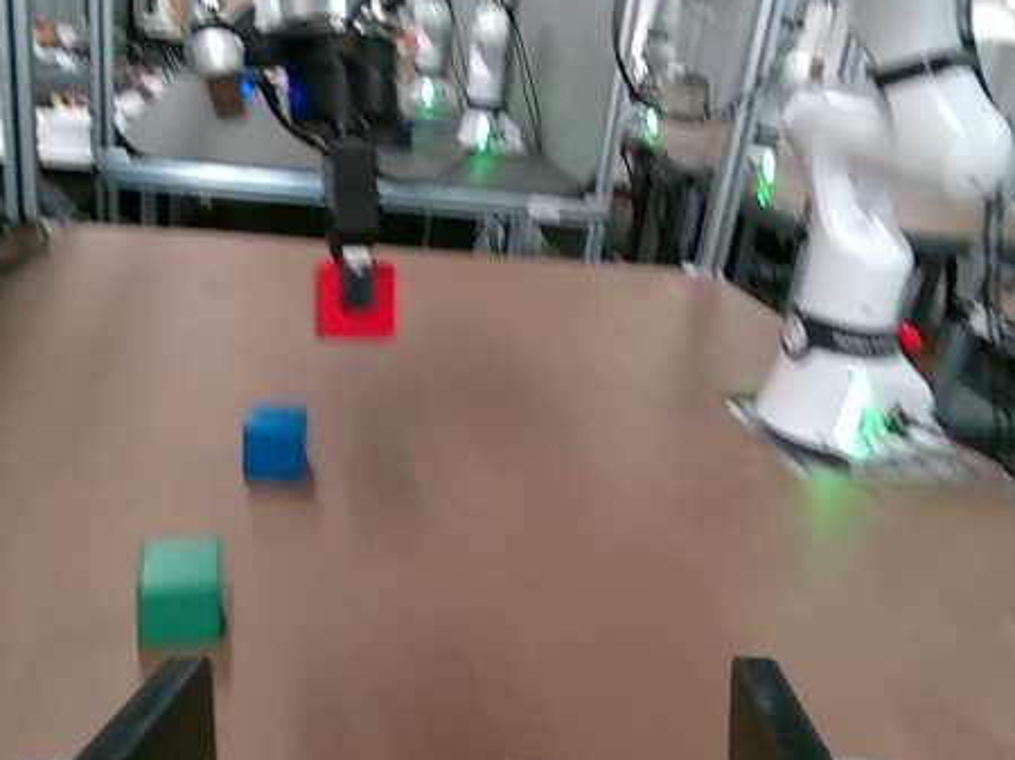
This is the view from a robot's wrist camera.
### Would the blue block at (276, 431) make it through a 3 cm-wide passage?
no

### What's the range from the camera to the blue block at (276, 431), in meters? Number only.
0.767

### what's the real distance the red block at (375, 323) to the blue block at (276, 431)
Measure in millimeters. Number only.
176

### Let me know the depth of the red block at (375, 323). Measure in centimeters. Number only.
66.1

